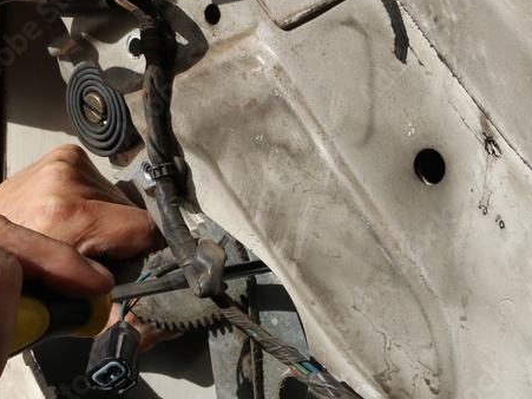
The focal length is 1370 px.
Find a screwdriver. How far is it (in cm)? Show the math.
Pixel: (94, 309)
Opposite edges: (17, 326), (264, 265)
Apparent size = sqrt((264 - 17)^2 + (326 - 265)^2) = 254 px
True size ≈ 14.0 cm
Depth = focal length * true size / apparent size = 1370 * 14.0 / 254 = 75.5 cm
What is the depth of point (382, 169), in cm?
75.2
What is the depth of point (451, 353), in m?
0.741
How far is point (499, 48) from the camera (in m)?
0.702
